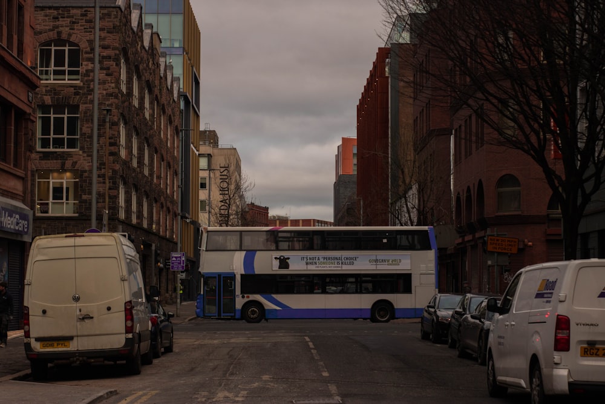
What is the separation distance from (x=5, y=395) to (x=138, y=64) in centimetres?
4297

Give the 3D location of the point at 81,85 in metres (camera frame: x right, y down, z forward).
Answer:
(-11.50, -6.06, 47.72)

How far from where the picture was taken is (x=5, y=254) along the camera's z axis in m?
29.0

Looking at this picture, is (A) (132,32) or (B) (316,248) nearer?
(B) (316,248)

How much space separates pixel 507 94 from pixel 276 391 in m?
9.80

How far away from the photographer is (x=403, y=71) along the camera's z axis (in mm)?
75000

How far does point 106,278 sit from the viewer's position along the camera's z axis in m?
16.7

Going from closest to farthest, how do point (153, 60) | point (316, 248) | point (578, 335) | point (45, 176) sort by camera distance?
point (578, 335), point (316, 248), point (45, 176), point (153, 60)

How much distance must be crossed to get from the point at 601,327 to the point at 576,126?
11.2 metres

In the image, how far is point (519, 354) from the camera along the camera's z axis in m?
11.8

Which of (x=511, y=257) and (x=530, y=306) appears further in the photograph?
(x=511, y=257)

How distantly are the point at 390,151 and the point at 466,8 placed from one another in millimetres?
43331

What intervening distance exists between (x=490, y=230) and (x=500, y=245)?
22.3m

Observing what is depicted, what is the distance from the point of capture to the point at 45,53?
157ft

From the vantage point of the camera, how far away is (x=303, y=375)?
16.5 m

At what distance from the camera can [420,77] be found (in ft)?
178

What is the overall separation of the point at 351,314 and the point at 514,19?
23507mm

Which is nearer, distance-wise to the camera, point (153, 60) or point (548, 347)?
point (548, 347)

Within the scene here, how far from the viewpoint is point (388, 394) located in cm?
1366

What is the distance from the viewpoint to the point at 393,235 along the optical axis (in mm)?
39094

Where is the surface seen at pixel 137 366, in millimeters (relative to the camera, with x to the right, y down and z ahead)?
(-3106, 3088, 17234)

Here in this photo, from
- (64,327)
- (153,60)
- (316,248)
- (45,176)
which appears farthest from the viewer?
(153,60)

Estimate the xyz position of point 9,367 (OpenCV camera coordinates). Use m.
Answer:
(-5.91, 3.34, 18.44)
